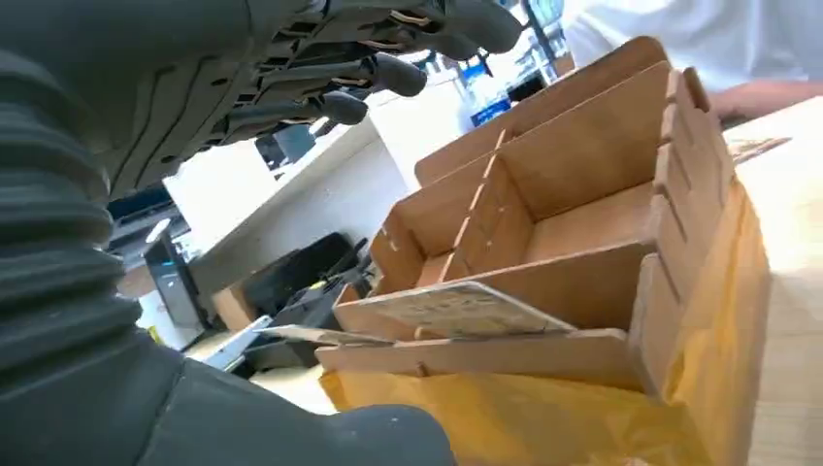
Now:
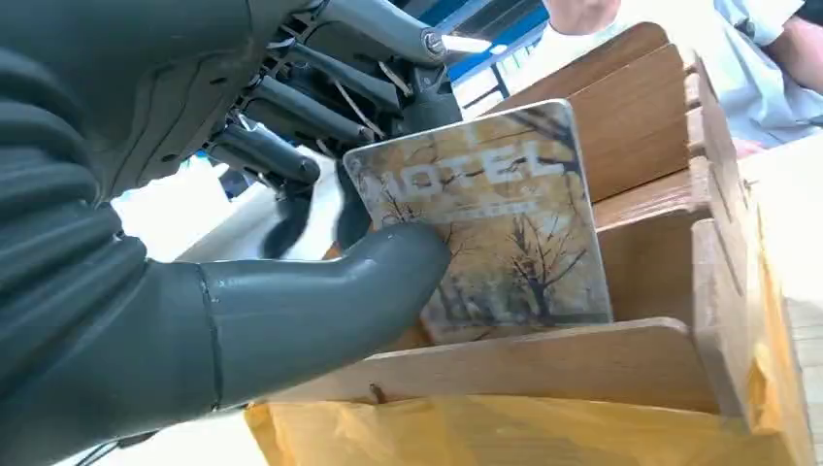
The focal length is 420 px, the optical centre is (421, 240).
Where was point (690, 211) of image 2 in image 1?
[643, 244]
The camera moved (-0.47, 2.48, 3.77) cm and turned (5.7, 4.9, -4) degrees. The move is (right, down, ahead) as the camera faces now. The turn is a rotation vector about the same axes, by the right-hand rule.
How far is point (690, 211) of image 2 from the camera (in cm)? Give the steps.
Match in image 1: (643, 244)
Lens distortion: small
Corrected for the turn = (643, 244) rotated by (-5.7, -4.9, 4) degrees = (598, 299)
Disparity in x = 598 − 690 = -92 px
Pixels from centre = 598 − 421 = 177 px
Depth = (focal length × move right − pixels from centre × move ahead) / disparity = (420 × (-0.47) − 177 × 3.77) / (-92) = (-197.4 − 667.29) / (-92) = -864.69 / (-92) = 9.4 cm
